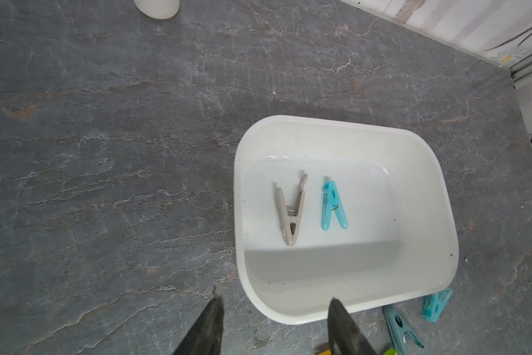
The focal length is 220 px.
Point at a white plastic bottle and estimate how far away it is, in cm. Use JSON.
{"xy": [160, 1], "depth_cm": 23.6}
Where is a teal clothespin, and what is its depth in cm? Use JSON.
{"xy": [332, 205], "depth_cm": 26.6}
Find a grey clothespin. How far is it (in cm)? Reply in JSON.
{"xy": [289, 213], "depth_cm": 24.4}
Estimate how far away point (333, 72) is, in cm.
32.8
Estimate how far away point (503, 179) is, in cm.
41.3
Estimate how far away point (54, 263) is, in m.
0.178
